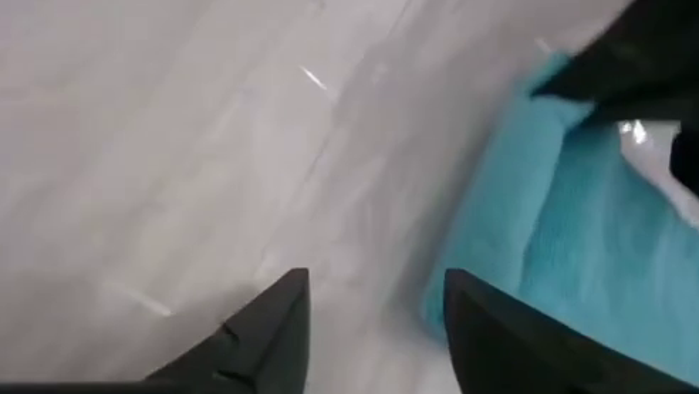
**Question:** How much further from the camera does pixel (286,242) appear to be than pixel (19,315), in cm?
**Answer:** 4.3 centimetres

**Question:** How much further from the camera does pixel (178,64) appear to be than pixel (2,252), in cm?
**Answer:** 3.5 centimetres

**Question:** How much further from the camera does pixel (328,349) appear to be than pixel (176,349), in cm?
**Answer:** 2.3 centimetres

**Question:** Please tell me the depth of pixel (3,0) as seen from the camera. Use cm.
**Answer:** 10.5 centimetres

